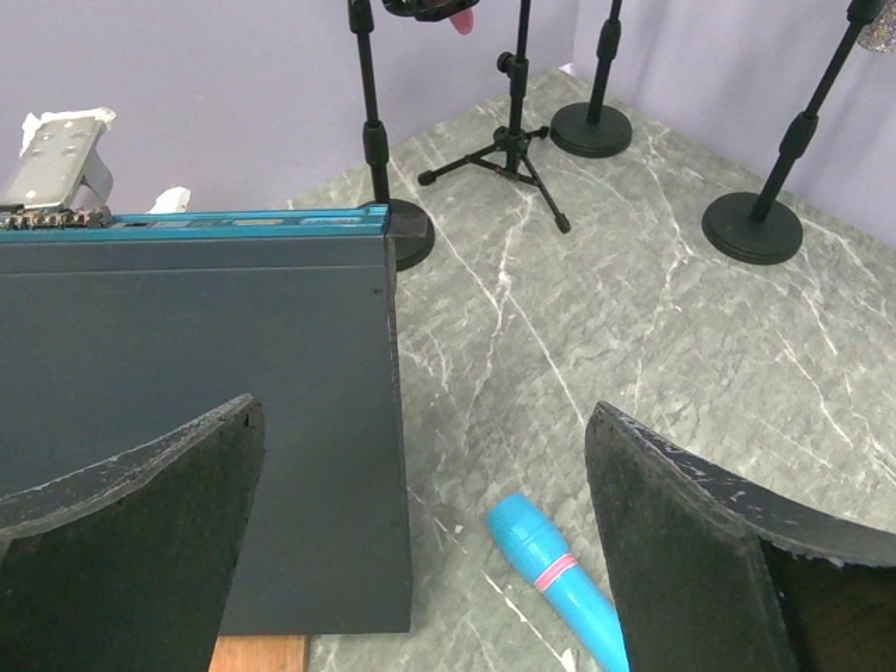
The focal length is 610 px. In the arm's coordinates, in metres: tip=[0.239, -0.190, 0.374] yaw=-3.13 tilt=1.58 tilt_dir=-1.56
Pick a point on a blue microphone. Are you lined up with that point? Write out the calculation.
Blue microphone: pixel (531, 542)
Going straight down, the gripper lands: below the image
Error right in the image ≈ 0.063 m
Error up in the image ≈ 0.089 m
Image right, in the arm's axes = (cos(yaw), sin(yaw)) = (cos(-3.13), sin(-3.13)) = (-1.000, -0.012)
Image up, in the arm's axes = (-sin(yaw), cos(yaw)) = (0.012, -1.000)
Move = error right · image right + error up · image up = 0.063 · (-1.000, -0.012) + 0.089 · (0.012, -1.000) = (-0.062, -0.090) m
Target = tip + move = (0.239, -0.190) + (-0.062, -0.090) = (0.177, -0.280) m
Length of the move = √((-0.062)² + (-0.090)²) = 0.109 m
Lined up (within 0.02 m)? 0.109 ≥ 0.02, so no
